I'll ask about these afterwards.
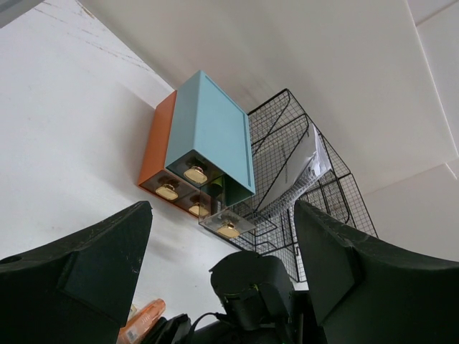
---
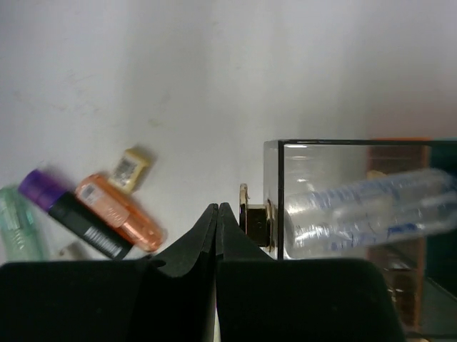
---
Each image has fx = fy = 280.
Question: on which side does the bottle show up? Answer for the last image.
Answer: Left

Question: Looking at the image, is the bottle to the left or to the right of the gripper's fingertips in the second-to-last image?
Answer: Left

